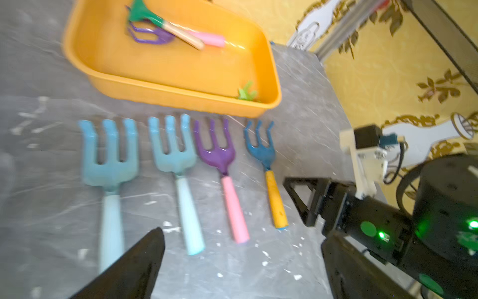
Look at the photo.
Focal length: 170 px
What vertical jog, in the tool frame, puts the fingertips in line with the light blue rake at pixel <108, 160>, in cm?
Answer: The up/down offset of the light blue rake at pixel <108, 160> from the tool axis, in the gripper frame, is 4.1cm down.
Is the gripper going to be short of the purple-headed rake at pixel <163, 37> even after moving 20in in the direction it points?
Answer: no
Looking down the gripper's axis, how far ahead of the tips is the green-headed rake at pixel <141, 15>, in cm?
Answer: The green-headed rake at pixel <141, 15> is 34.2cm ahead.
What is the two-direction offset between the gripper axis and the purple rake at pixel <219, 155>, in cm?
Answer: Aligning the claw with the purple rake at pixel <219, 155> in gripper coordinates takes 3.9cm left and 7.2cm down.
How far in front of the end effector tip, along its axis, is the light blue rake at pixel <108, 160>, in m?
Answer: The light blue rake at pixel <108, 160> is 0.146m ahead.
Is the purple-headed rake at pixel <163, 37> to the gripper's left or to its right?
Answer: Left, no doubt.
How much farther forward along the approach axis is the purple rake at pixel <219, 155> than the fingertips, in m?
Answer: Around 0.213m to go.
